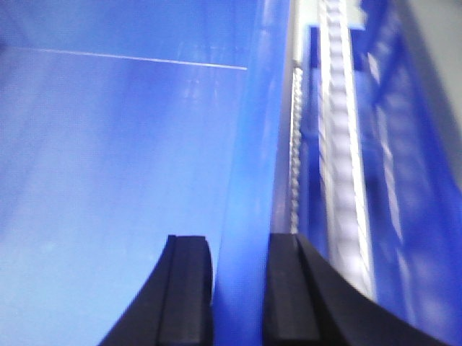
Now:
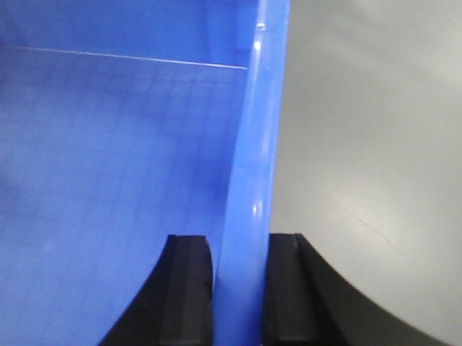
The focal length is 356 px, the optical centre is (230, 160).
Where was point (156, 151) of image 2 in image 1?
[156, 153]
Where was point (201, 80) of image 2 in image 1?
[201, 82]
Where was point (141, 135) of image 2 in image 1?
[141, 137]
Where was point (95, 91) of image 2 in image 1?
[95, 92]
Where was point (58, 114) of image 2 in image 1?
[58, 116]
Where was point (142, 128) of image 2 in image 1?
[142, 130]
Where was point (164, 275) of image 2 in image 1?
on the gripper
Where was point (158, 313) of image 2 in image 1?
on the gripper
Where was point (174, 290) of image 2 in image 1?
on the gripper
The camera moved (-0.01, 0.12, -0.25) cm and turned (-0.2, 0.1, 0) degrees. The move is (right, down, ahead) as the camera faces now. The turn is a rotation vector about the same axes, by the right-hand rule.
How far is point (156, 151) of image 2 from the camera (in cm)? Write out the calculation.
Match in image 1: (156, 153)
Lens distortion: small
With the camera's turn undone = (156, 153) rotated by (0.2, -0.1, 0) degrees = (155, 152)
Disparity in x = 155 - 156 = -1 px, too small to triangulate
Depth ≈ 31.6 cm
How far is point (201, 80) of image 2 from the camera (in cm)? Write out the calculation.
Match in image 1: (201, 82)
Lens distortion: small
With the camera's turn undone = (201, 82) rotated by (0.2, -0.1, 0) degrees = (200, 81)
Disparity in x = 200 - 201 = -1 px, too small to triangulate
Depth ≈ 34.8 cm
